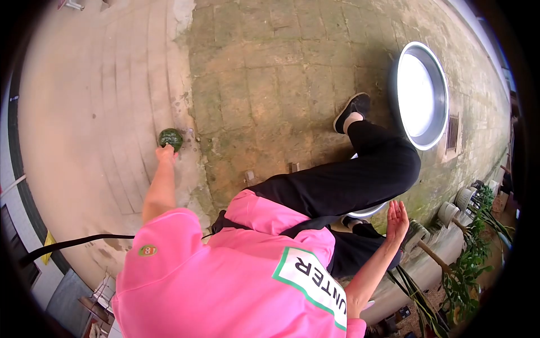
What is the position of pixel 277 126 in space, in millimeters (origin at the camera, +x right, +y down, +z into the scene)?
(65, -142, 683)

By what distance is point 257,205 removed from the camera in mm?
356

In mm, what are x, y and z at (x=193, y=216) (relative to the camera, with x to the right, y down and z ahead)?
(-107, 87, 250)

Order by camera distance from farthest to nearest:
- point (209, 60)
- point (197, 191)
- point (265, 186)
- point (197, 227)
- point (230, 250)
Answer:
point (197, 191) → point (209, 60) → point (265, 186) → point (197, 227) → point (230, 250)

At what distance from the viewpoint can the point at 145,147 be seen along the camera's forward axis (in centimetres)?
64.5

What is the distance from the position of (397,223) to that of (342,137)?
17.30 inches

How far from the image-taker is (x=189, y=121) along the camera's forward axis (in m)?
0.665

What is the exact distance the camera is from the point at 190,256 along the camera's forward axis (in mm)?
170

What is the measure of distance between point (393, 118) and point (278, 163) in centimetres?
63.6

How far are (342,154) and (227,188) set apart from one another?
54.7 cm

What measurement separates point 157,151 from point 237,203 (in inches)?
12.85

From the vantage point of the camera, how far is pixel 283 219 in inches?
13.14

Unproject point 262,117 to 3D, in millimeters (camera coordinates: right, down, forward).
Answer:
(6, -176, 670)

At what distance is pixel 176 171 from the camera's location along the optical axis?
2.348ft

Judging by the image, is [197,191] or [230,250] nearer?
[230,250]

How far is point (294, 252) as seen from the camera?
0.221 meters

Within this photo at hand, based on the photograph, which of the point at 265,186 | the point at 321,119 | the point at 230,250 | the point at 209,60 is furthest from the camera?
the point at 321,119

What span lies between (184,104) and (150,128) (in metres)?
0.186

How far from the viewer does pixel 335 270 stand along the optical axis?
412 mm

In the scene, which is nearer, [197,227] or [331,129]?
[197,227]

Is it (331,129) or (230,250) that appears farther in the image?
(331,129)

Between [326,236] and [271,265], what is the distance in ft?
0.706

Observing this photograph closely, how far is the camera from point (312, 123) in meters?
0.683
